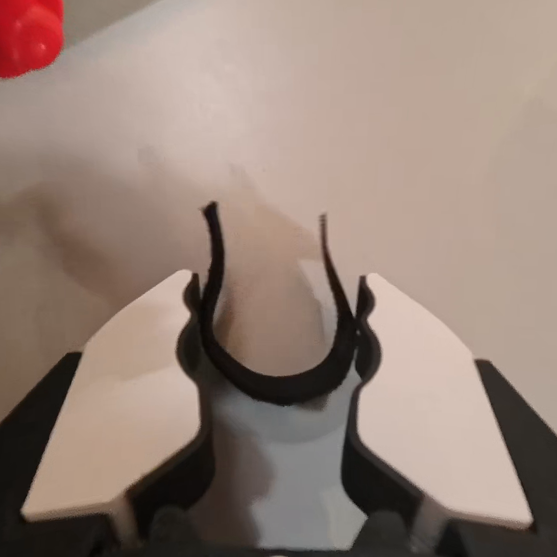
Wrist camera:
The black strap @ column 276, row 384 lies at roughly 15.1 centimeters from the camera.
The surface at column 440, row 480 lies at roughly 6.5 centimeters from the camera.
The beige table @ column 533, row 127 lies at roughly 18.2 centimeters from the camera.
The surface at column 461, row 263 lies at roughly 16.7 centimeters from the camera.
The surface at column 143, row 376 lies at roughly 8.5 centimeters from the camera.
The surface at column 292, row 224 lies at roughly 16.7 centimeters from the camera.
